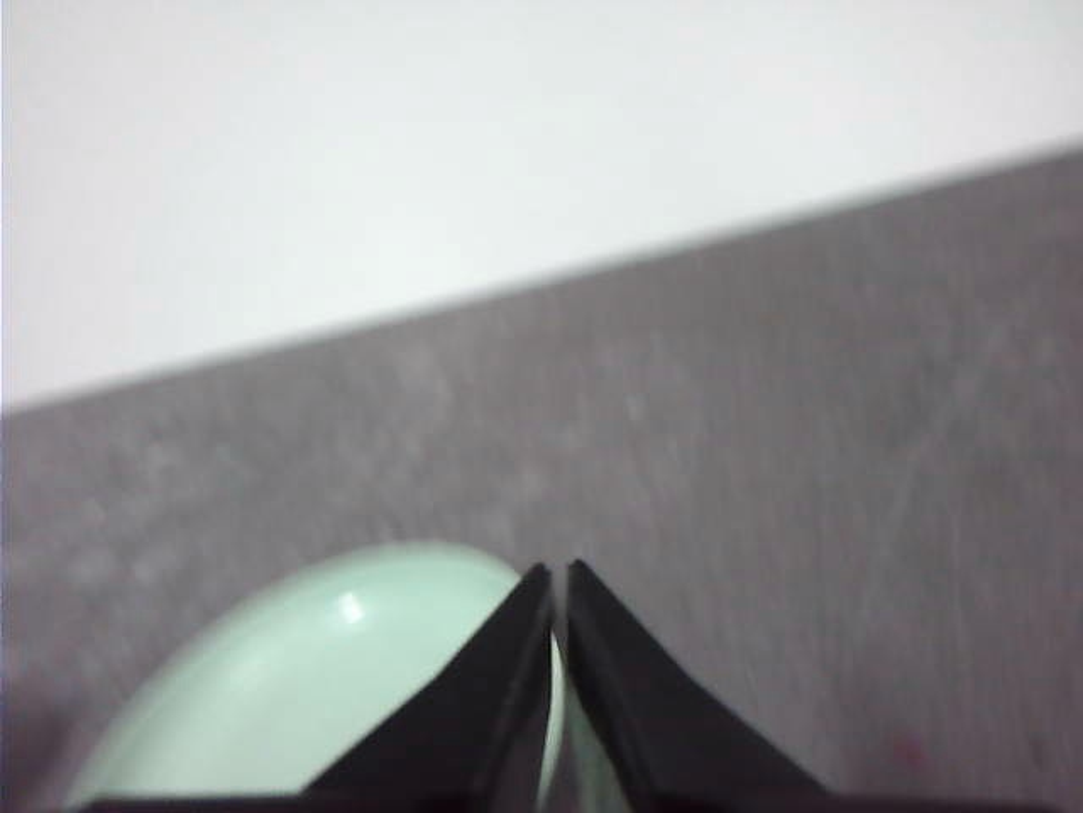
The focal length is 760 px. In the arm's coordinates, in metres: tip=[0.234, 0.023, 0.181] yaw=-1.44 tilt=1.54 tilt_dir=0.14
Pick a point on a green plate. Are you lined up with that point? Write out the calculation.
Green plate: pixel (307, 680)
Going straight down, the gripper lands: below the picture
Gap right in the picture ≈ -0.166 m
Gap up in the picture ≈ 0.175 m
Picture right, in the arm's axes = (cos(yaw), sin(yaw)) = (cos(-1.44), sin(-1.44)) = (0.130, -0.991)
Picture up, in the arm's axes = (-sin(yaw), cos(yaw)) = (0.991, 0.130)
Move = gap right · picture right + gap up · picture up = -0.166 · (0.130, -0.991) + 0.175 · (0.991, 0.130) = (0.152, 0.187) m
New position = tip + move = (0.234, 0.023) + (0.152, 0.187) = (0.386, 0.210) m
Distance to move = √(0.152² + 0.187²) = 0.241 m
Lined up (within 0.02 m)? 0.241 ≥ 0.02, so no
